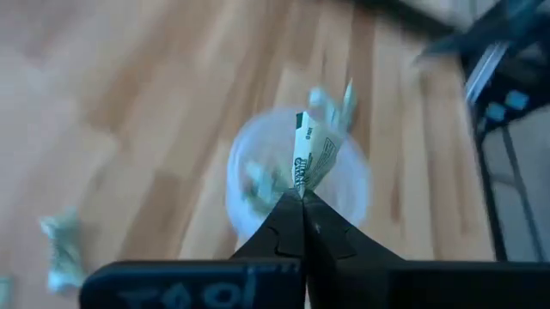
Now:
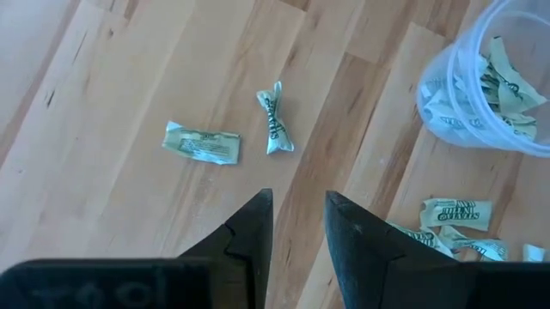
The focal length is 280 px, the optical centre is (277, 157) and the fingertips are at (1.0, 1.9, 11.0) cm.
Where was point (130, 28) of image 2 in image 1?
out of view
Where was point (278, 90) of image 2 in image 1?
[70, 218]
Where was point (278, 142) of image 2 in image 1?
[64, 276]
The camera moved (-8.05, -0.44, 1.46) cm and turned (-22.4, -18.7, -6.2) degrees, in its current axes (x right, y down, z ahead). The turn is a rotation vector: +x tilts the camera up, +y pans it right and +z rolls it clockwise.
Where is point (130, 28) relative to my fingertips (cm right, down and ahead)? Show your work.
In image 1: out of view, so can't triangulate
Depth by eye ~ 23.5 cm
Right of the camera ~ -12.5 cm
Down from the camera ~ -11.0 cm
Offset = (right, down, depth) - fingertips = (-12.5, -11.0, 23.5) - (1.0, 1.9, 11.0) = (-13.5, -12.9, 12.5) cm
If I closed now, would that point be between the fingertips? no
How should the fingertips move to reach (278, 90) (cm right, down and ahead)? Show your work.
In image 1: (70, 218)
Lens distortion: small
With the camera's turn undone = (70, 218) rotated by (22.4, 18.7, 6.2) degrees = (188, 91)
Disparity in x = 188 - 278 = -90 px
Pixels from centre = 188 - 277 = -89 px
Depth = (focal length * move right - pixels from centre * move ahead) / disparity = (280 * (-8.05) - (-89) * 1.46) / (-90) = (-2254 - (-129.94)) / (-90) = -2124.06 / (-90) = 23.6 cm
Right of the camera = (x - centre x) * depth / focal length = (278 - 277) * 23.6 / 280 = 0.1 cm
Down from the camera = (y - centre y) * depth / focal length = (90 - 157) * 23.6 / 280 = -5.6 cm
Offset = (right, down, depth) - fingertips = (0.1, -5.6, 23.6) - (1.0, 1.9, 11.0) = (-0.9, -7.5, 12.6) cm
If I closed now, would that point be between the fingertips? no
